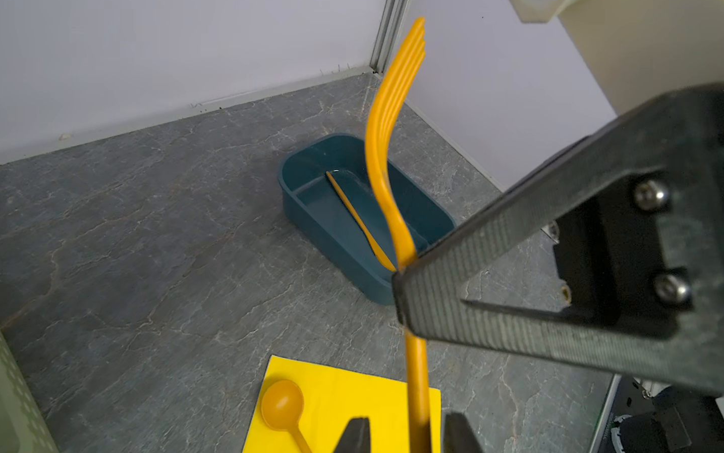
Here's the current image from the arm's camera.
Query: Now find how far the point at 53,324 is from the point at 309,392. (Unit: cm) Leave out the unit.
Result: 24.8
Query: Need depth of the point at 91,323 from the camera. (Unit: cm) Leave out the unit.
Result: 36.5
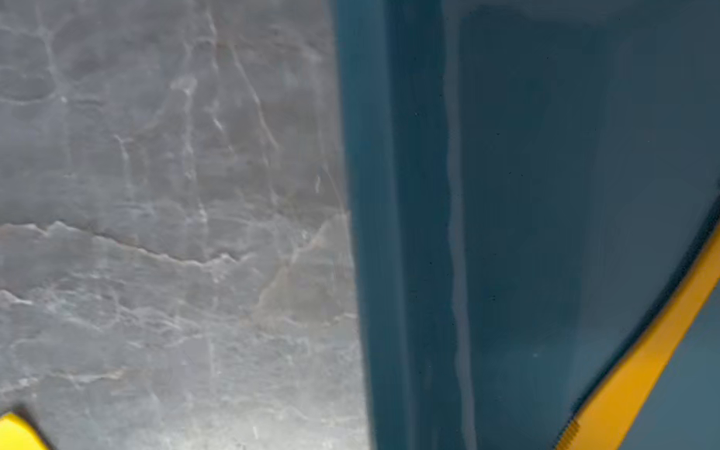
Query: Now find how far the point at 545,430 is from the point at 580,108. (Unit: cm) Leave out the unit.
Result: 8.0
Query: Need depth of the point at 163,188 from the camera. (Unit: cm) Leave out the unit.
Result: 15.4
